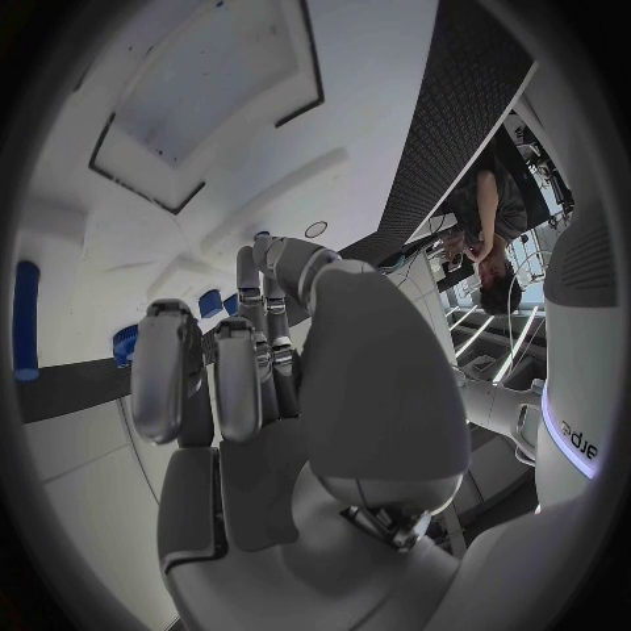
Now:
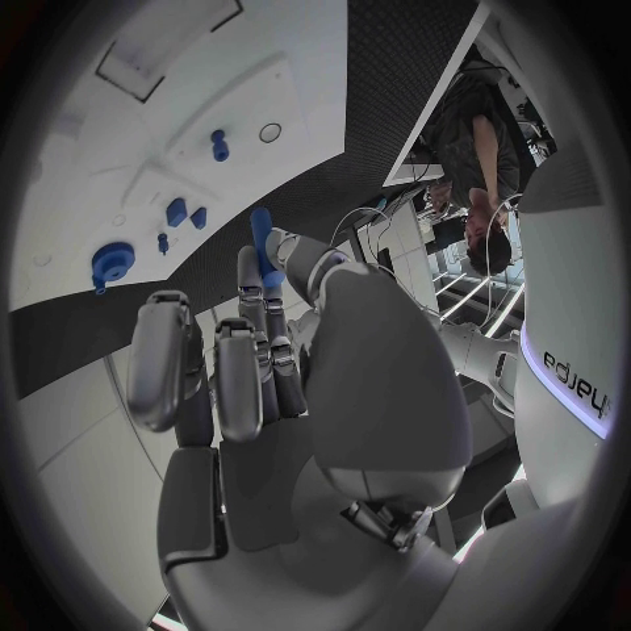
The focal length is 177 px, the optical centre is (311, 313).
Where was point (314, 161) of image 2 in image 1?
[350, 243]
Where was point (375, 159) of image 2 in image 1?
[402, 229]
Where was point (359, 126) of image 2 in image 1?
[395, 208]
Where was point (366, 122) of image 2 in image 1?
[401, 204]
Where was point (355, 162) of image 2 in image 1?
[385, 236]
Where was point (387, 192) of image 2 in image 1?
[405, 249]
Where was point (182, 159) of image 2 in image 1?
[220, 259]
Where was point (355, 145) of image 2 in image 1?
[388, 222]
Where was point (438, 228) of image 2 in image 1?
[448, 265]
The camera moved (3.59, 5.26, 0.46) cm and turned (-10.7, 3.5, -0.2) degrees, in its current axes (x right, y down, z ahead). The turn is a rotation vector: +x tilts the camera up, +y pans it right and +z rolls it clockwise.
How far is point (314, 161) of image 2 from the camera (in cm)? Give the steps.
In image 1: (350, 243)
Lens distortion: too large to triangulate
Estimated depth ≈ 21.7 cm
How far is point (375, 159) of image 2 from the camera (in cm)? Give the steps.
In image 1: (402, 229)
Lens distortion: too large to triangulate
Estimated depth ≈ 27.8 cm
